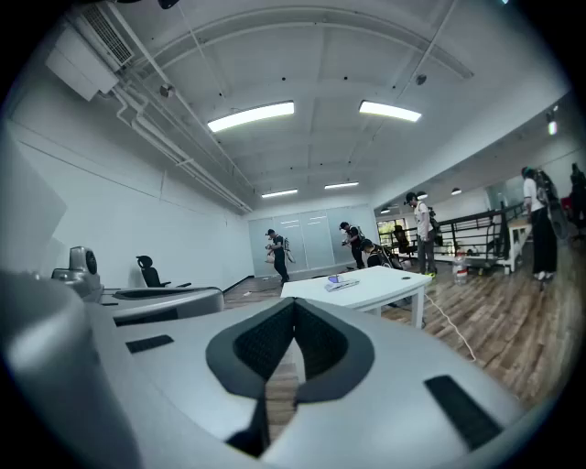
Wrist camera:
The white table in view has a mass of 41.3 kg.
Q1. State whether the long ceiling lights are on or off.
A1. on

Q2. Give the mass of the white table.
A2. 41.3 kg

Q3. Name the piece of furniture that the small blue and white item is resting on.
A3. the white table

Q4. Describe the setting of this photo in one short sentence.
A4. It is a large indoor room with white walls and a wood-look floor.

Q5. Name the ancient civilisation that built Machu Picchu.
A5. the Inca

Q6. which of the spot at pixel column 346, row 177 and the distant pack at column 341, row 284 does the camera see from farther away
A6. the spot at pixel column 346, row 177

